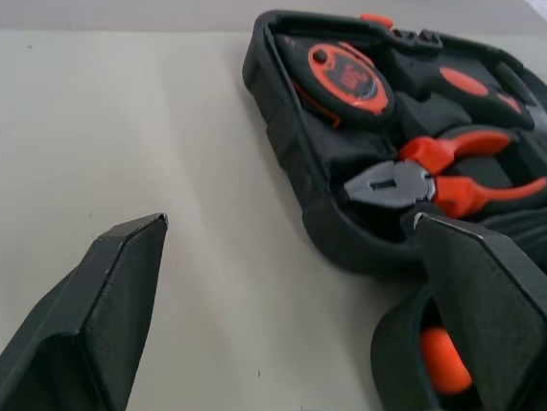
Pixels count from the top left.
The segment joining the orange tape measure near (344, 69) and the point at (472, 171) has a length of 83mm.
When the point at (274, 156) and the point at (285, 238) are compared by distance to the camera, the closer is the point at (285, 238).
Measured from the camera, the orange tape measure near (344, 69) is 192mm away.
Looking at the point at (235, 302) and the point at (156, 233), the camera sits closer to the point at (156, 233).
The point at (274, 156) lies at a distance from the point at (180, 68) of about 66mm.
The point at (472, 171) appears at a camera distance of 196mm.
As far as I can tell, the point at (180, 68) is 192mm from the camera.
The camera sees the point at (320, 112) at a depth of 176mm.
